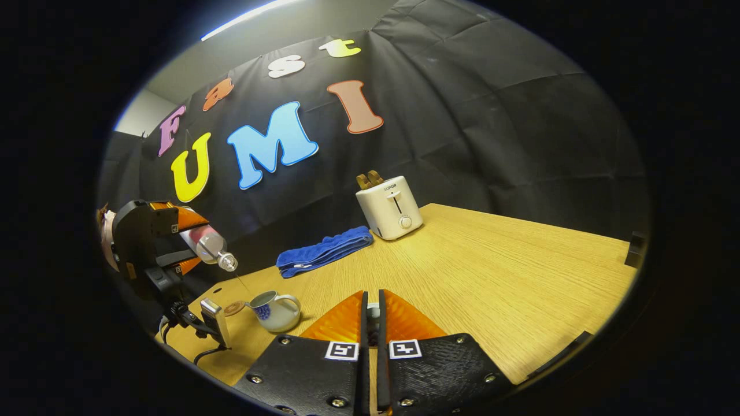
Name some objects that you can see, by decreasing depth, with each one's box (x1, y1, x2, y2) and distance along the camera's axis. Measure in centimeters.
colorful letter decoration: [327, 80, 384, 134], 68.7 cm
colorful letter decoration: [227, 102, 319, 190], 62.5 cm
blue towel: [276, 226, 373, 278], 52.4 cm
white toaster: [356, 176, 423, 240], 47.1 cm
white ceramic mug: [245, 291, 301, 332], 21.2 cm

